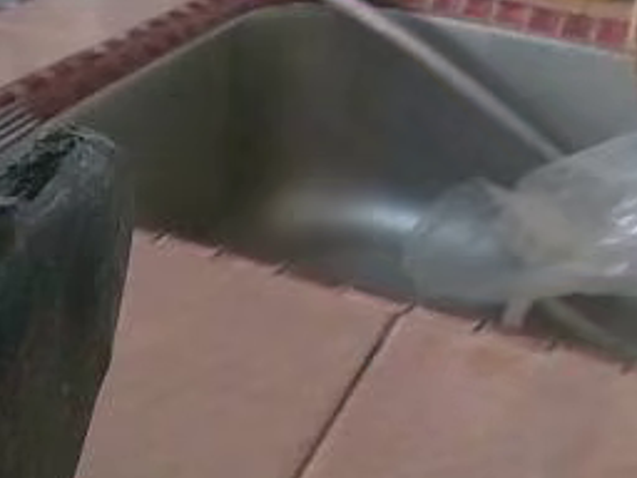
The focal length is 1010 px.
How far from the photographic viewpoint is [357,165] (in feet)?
2.02

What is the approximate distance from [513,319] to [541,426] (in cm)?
23.9

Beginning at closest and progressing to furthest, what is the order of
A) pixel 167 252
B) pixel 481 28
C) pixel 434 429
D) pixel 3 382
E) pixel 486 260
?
pixel 3 382 < pixel 434 429 < pixel 167 252 < pixel 486 260 < pixel 481 28

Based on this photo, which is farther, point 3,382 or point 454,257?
point 454,257

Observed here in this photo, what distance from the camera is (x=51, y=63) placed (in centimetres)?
42.3

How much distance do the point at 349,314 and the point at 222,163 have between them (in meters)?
0.30

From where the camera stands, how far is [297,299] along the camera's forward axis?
0.906 feet

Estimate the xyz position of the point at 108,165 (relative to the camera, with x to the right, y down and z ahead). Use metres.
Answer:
(-0.020, -0.007, 0.096)

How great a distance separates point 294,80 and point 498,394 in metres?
0.37

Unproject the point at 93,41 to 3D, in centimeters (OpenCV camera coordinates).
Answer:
(-10.2, -9.0, 45.2)

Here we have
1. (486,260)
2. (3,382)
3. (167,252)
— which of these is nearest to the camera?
(3,382)

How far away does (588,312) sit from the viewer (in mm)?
468

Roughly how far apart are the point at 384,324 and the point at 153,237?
0.250ft

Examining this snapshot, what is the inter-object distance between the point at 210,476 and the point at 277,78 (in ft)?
1.29

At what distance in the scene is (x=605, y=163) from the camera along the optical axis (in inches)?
19.72

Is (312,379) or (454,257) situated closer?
(312,379)

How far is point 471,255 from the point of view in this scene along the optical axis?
0.52 m

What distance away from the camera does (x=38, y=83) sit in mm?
408

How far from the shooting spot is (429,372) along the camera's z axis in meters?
0.25

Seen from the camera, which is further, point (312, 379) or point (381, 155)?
point (381, 155)

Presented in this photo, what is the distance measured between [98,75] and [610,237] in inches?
9.30

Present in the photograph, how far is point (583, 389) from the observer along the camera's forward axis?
0.25 metres

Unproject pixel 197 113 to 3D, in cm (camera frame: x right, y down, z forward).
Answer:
(-6.2, -6.6, 52.2)
